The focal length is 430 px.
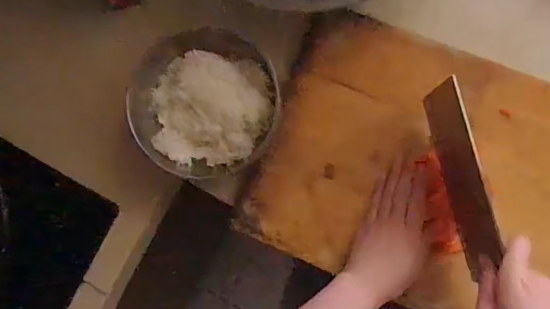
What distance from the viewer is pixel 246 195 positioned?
537 millimetres

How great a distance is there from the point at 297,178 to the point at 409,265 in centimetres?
17.0

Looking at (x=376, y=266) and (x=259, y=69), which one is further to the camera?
(x=259, y=69)

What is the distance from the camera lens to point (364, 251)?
0.469 m

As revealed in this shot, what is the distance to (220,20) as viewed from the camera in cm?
53.3

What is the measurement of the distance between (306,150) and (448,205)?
7.11 inches

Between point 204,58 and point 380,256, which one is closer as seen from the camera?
point 380,256

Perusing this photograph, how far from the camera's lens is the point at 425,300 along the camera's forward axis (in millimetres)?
492

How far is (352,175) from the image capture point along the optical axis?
0.534m

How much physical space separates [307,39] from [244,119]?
12.8 centimetres

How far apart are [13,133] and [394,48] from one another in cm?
44.2

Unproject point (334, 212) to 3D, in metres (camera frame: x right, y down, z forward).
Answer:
(0.075, 0.074, 0.537)

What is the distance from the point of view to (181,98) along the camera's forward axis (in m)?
0.512

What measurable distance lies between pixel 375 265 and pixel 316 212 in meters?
0.112

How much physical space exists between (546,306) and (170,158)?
417 millimetres

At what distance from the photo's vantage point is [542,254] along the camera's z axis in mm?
479

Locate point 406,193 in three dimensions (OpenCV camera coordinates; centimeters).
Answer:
(15.0, 4.4, 48.0)

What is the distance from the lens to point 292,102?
0.539 m

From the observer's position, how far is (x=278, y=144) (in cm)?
53.2

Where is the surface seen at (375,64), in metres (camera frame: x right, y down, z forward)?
(0.123, -0.110, 0.523)
